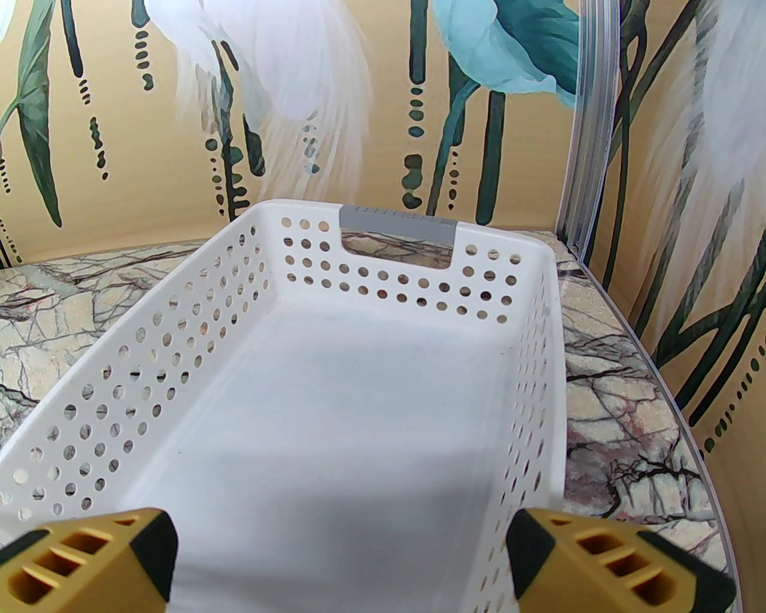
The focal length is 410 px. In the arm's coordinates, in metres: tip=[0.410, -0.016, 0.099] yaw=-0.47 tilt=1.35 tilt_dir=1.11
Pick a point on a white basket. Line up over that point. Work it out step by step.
White basket: at (418, 286)
Where the gripper would land: (358, 580)
Offset right in the image ≈ 0.043 m
Offset up in the image ≈ 0.174 m
Image right, in the arm's axes = (cos(yaw), sin(yaw)) = (cos(-0.47), sin(-0.47)) = (0.892, -0.453)
Image up, in the arm's axes = (-sin(yaw), cos(yaw)) = (0.453, 0.892)
Move = offset right × image right + offset up × image up = 0.043 × (0.892, -0.453) + 0.174 × (0.453, 0.892) = (0.117, 0.136) m
New position = tip + move = (0.410, -0.016) + (0.117, 0.136) = (0.527, 0.120) m
Distance to move = √(0.117² + 0.136²) = 0.179 m
Lined up before the move (within 0.02 m)? 0.179 ≥ 0.02, so no
